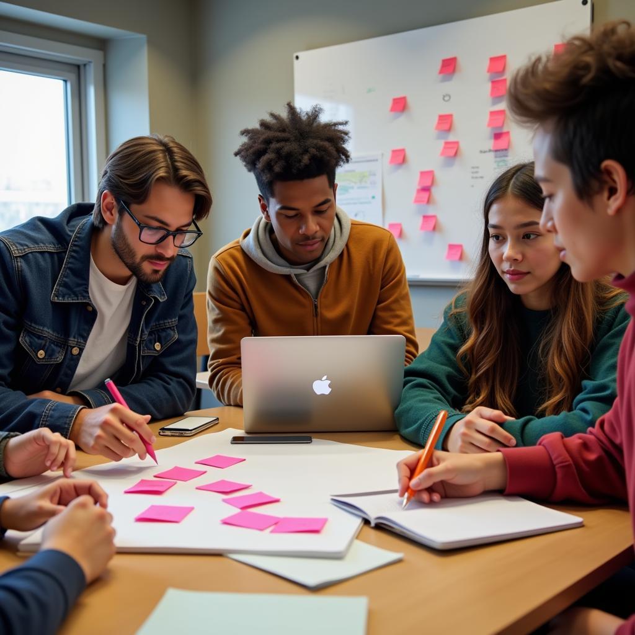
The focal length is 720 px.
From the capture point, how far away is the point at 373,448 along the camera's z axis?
1.39m

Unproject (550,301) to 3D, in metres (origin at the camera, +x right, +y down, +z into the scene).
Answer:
(0.49, -0.03, 1.51)

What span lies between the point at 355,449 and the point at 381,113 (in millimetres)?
2478

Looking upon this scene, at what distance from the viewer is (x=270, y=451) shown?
4.48ft

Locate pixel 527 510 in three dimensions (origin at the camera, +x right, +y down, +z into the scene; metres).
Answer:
(0.31, 0.28, 1.05)

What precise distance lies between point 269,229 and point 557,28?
166 centimetres

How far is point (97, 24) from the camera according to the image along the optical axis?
3686 mm

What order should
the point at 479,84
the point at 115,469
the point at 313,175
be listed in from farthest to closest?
the point at 479,84
the point at 313,175
the point at 115,469

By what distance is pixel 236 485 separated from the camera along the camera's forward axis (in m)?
1.15

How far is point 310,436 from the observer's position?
57.5 inches

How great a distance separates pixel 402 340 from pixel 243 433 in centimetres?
39

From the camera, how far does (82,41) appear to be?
12.8 feet

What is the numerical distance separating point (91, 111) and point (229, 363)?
2.65 m

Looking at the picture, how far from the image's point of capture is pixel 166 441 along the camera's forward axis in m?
1.47

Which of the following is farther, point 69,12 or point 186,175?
point 69,12

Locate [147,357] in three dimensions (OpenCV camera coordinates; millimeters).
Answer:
(-408, 96, 1714)

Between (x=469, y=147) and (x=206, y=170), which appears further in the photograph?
(x=206, y=170)

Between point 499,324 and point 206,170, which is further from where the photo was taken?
point 206,170

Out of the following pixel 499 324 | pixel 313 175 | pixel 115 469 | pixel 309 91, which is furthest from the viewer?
pixel 309 91

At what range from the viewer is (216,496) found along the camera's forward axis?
1104 millimetres

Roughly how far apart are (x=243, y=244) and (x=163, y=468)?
37.7 inches

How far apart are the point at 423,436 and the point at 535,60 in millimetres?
704

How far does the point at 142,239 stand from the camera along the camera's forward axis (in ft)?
5.29
